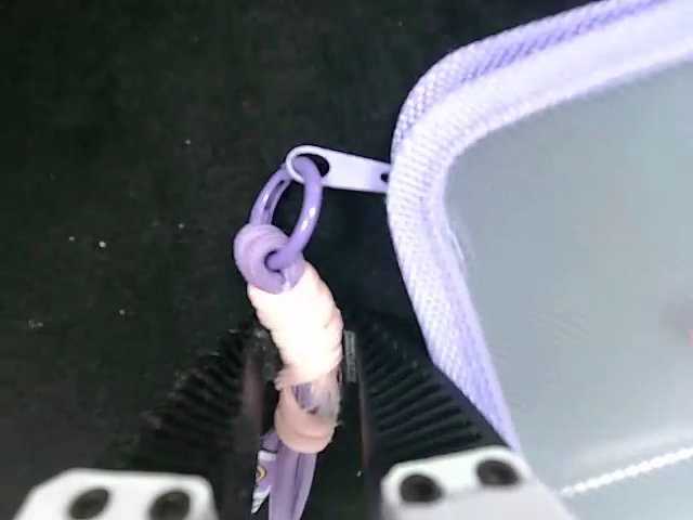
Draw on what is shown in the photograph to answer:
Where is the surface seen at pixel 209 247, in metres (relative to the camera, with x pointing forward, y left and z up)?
(0.115, 0.031, 0.001)

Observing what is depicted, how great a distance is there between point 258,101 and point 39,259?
0.210 ft

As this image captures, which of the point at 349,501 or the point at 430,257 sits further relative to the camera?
the point at 349,501

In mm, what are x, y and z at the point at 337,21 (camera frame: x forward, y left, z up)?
(98, 1, 46)

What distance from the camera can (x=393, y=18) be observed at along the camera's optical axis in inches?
3.86

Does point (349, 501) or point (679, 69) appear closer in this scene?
point (679, 69)

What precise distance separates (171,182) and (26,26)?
0.133 feet

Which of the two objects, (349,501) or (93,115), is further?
(349,501)

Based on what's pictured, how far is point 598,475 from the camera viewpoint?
13.4cm

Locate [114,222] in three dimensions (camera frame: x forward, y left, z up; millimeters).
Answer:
(113, 52, 7)

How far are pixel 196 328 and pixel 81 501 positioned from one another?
5.6 centimetres

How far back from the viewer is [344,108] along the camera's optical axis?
4.10 inches

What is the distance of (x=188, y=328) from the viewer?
123 millimetres

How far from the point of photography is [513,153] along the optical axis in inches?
4.16

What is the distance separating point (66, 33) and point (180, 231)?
0.04 m

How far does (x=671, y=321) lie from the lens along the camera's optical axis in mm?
121

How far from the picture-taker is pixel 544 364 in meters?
0.12

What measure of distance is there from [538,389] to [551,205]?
0.157ft

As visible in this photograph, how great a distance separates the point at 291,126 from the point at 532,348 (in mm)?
79

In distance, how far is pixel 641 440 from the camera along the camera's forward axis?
5.21 inches

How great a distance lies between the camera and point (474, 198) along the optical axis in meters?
0.11
